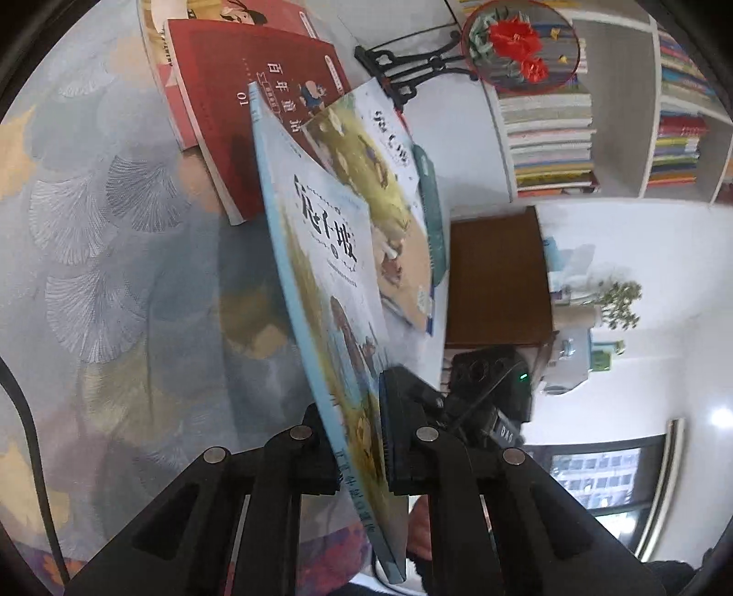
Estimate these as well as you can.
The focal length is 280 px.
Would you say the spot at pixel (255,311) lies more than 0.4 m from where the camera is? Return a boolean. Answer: false
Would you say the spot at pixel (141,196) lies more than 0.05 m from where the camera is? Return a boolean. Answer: true
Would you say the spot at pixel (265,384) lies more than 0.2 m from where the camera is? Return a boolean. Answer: false
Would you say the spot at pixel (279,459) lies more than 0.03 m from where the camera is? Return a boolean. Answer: true
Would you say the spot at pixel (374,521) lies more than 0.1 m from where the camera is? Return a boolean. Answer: false
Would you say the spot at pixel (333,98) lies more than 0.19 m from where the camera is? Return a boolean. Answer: true
